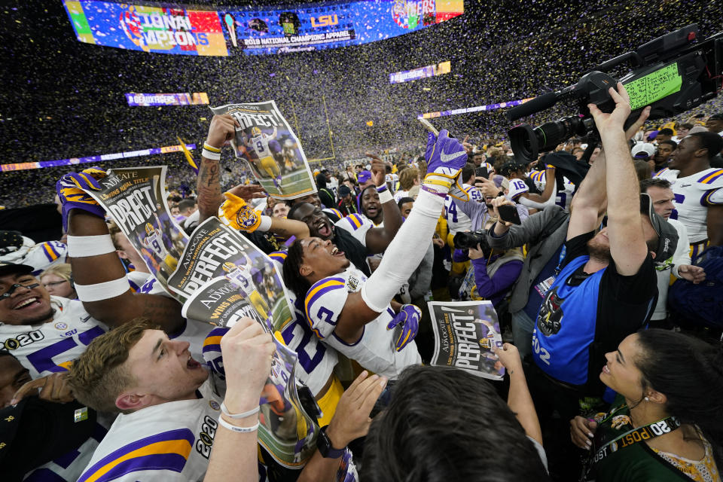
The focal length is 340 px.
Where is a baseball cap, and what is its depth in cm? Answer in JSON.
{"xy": [660, 230], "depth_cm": 109.7}
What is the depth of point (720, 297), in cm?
115.6
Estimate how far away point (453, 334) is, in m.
1.064
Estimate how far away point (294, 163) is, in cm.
127.7
